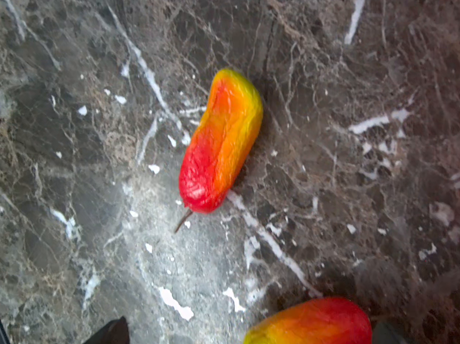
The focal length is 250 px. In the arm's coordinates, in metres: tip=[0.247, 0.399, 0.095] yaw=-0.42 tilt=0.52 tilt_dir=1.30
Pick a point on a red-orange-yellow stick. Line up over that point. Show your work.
Red-orange-yellow stick: at (306, 340)
Spot straight below the gripper: (259, 272)
Offset right in the image ≈ 0.029 m
Offset up in the image ≈ -0.028 m
Image right, in the arm's axes = (cos(yaw), sin(yaw)) = (cos(-0.42), sin(-0.42)) = (0.913, -0.408)
Image up, in the arm's axes = (-sin(yaw), cos(yaw)) = (0.408, 0.913)
Move = offset right × image right + offset up × image up = 0.029 × (0.913, -0.408) + (-0.028) × (0.408, 0.913) = (0.015, -0.037) m
New position = tip + move = (0.247, 0.399) + (0.015, -0.037) = (0.262, 0.362) m
Distance to move = √(0.015² + (-0.037)²) = 0.040 m
Lined up before moving (within 0.02 m)? 0.040 ≥ 0.02, so no
